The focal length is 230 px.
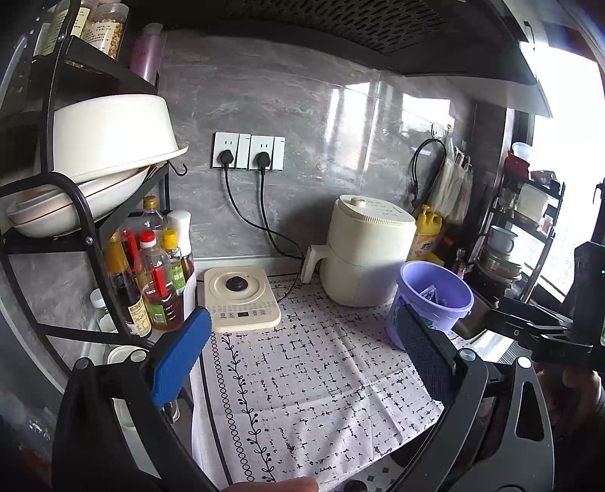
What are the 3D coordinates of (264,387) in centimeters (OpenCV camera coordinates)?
(-6.7, 26.1, 35.8)

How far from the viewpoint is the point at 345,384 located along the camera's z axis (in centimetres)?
38.2

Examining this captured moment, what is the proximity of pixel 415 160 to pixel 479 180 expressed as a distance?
0.37 m

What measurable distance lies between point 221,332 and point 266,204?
1.116 ft

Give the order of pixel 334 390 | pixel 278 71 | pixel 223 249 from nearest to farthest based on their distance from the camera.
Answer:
pixel 334 390
pixel 278 71
pixel 223 249

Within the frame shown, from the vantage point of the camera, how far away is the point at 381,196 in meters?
0.74

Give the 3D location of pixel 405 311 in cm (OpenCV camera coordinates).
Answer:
(5.1, 3.4, 10.5)

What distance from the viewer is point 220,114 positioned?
1.497 feet

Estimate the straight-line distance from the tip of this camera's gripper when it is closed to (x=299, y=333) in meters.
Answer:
0.40

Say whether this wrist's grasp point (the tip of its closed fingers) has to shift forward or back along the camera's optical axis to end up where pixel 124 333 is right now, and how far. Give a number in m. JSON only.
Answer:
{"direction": "forward", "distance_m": 0.041}

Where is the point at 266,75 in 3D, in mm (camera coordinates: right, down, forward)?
(-85, -398, 446)

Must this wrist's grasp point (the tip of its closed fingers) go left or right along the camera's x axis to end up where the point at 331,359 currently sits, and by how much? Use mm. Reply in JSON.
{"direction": "right", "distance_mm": 61}

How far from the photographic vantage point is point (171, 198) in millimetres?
502

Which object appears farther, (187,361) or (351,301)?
(351,301)

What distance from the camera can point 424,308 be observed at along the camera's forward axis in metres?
0.39

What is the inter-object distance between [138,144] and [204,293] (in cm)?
43.0

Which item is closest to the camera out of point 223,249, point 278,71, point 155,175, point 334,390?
point 155,175

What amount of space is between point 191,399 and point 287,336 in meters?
0.25

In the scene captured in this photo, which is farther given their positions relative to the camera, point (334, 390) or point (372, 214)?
point (372, 214)

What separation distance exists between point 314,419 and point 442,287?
0.44 metres

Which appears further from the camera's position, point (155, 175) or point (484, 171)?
point (484, 171)

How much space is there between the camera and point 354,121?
582 mm

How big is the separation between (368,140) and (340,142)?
0.322 ft

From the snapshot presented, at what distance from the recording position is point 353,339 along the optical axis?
19.42 inches

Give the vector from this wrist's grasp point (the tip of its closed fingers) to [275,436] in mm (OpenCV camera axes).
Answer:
(-42, 272, 142)

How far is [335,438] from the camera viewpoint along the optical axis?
0.908 ft

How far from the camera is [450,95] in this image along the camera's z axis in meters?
0.64
